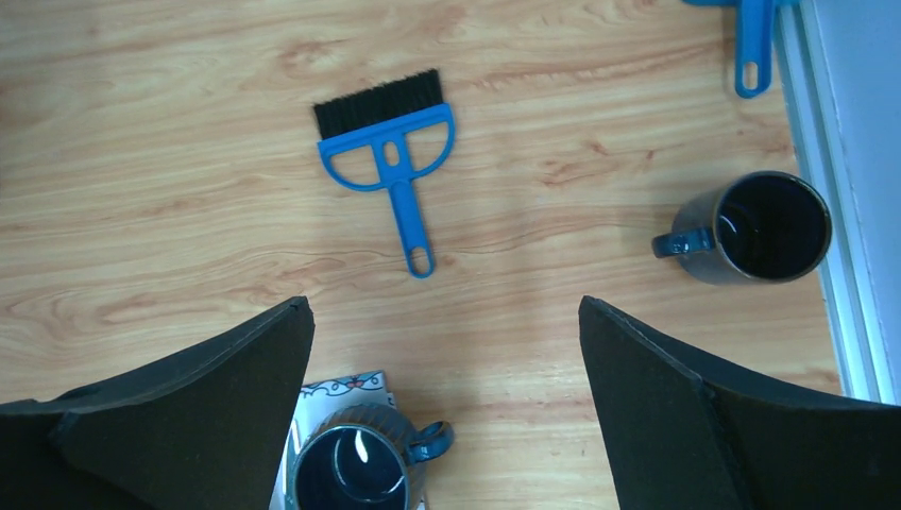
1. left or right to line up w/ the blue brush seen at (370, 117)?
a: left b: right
a
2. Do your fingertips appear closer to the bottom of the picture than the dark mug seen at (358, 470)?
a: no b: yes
a
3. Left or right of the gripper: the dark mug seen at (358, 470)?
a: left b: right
a
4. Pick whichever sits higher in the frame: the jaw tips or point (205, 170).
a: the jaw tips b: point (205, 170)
b
